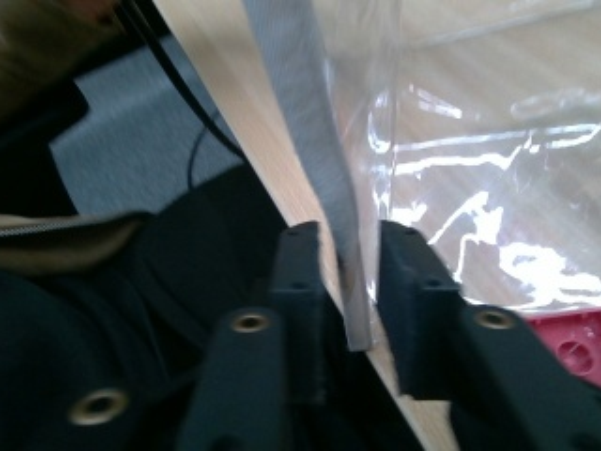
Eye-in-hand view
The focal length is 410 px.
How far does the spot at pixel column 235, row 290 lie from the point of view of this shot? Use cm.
26.5cm
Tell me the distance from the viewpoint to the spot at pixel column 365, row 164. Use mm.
222mm
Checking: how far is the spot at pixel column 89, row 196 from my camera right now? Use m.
1.254m
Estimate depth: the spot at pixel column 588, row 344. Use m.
0.142m
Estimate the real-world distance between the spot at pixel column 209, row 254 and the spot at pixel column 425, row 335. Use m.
0.224m
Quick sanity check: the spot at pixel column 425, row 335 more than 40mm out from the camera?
Yes
